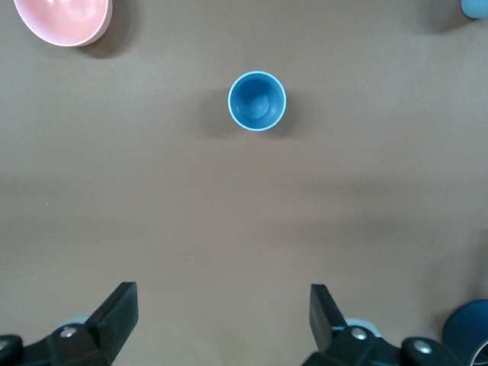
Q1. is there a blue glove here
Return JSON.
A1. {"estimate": false}

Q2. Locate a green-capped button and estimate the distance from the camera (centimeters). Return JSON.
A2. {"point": null, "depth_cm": null}

